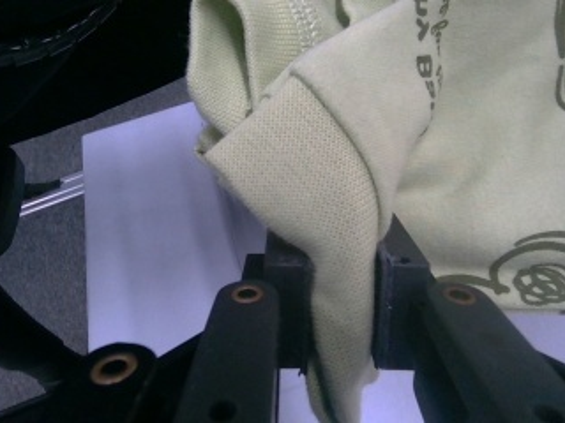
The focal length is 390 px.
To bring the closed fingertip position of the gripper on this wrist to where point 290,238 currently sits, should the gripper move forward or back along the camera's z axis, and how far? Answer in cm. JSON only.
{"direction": "back", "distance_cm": 3.1}

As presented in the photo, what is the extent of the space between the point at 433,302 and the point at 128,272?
9.47 inches

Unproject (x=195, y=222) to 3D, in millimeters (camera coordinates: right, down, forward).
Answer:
(-62, 8, 277)

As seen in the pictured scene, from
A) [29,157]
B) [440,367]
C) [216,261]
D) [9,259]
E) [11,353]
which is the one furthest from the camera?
[29,157]

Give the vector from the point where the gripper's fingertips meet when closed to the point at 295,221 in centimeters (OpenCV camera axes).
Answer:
(-0.9, -0.4, -3.3)

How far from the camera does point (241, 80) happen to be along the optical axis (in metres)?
0.087

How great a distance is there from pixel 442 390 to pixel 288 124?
0.055 meters

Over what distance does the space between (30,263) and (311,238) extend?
1256 millimetres

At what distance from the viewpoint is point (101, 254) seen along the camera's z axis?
0.278m

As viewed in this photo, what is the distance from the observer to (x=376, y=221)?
82mm

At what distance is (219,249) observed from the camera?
0.864 ft

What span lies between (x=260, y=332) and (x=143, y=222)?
9.61 inches

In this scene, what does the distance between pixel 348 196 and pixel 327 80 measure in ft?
0.078

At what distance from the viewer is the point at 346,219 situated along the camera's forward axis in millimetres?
78

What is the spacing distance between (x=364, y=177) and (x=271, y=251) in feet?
0.084

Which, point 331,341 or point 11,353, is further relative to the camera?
point 11,353

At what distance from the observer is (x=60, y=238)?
1.125 meters

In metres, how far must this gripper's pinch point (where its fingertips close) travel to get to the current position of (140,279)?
0.189

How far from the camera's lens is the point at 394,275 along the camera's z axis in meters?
0.075

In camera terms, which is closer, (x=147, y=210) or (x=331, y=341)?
(x=331, y=341)

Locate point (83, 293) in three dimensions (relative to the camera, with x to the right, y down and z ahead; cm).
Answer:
(-52.5, 21.8, 102.7)

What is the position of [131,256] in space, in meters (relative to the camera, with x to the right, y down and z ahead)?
(-0.106, 0.032, 0.272)

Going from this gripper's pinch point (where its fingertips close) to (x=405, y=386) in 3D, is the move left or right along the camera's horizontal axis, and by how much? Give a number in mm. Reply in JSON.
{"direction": "right", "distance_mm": 54}

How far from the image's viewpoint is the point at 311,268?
0.269 feet

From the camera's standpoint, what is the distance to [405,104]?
97 mm

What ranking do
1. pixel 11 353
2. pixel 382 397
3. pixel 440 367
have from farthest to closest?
1. pixel 11 353
2. pixel 382 397
3. pixel 440 367

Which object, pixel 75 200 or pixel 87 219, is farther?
pixel 75 200
